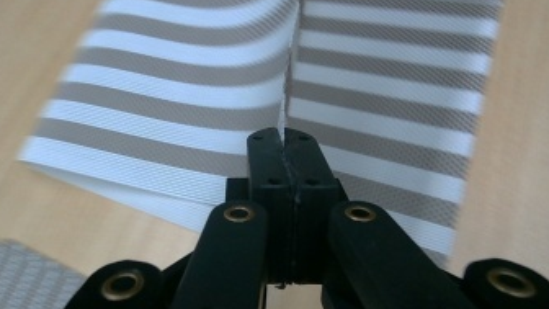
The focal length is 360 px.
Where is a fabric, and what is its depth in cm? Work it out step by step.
Location: (343, 58)
Edge pixels: (66, 70), (476, 117)
Size in the image = √((476 - 66)² + (117 - 70)²) = 413 px
Physical size ≈ 23.7 cm
Distance from the camera = focal length × physical size / size in the image = 360 × 23.7 / 413 = 20.7 cm
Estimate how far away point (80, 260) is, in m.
0.173
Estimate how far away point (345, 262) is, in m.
0.072
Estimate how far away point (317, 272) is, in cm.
9.1
